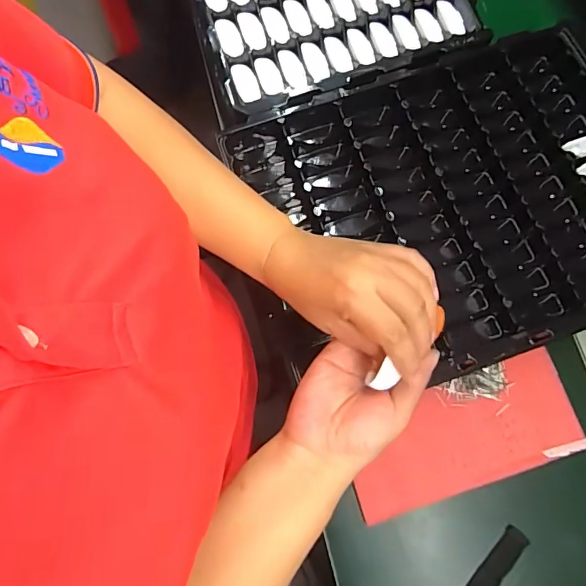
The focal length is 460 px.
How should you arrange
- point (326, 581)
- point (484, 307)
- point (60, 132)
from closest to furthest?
point (60, 132), point (484, 307), point (326, 581)

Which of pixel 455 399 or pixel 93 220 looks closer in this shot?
pixel 93 220

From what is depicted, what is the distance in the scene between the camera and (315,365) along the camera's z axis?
0.355 m

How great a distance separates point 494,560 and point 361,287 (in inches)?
15.92

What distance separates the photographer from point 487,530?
0.533 m

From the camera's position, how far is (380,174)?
0.522 meters

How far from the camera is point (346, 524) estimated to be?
542 millimetres

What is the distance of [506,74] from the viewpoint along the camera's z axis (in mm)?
533

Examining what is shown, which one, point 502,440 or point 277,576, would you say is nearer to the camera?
point 277,576

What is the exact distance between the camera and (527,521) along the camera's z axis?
53.3 cm

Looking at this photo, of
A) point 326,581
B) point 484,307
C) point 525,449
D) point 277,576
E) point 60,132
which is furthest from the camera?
point 326,581

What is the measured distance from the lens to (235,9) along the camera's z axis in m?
0.569

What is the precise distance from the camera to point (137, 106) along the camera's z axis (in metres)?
0.343

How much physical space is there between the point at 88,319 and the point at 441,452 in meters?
0.455

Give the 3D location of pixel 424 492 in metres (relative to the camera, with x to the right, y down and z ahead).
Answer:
(0.146, 0.217, 0.534)

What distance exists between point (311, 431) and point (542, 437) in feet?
1.138

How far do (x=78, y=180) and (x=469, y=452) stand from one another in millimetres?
499

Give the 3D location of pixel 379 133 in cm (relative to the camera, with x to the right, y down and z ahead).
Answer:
(10.7, -19.8, 54.8)

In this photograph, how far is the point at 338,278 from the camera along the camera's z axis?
1.037ft

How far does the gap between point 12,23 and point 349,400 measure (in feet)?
1.071

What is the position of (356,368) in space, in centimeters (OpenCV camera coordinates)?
(4.9, 5.6, 36.3)

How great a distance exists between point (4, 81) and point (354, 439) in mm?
287

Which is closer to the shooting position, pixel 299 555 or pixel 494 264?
pixel 299 555
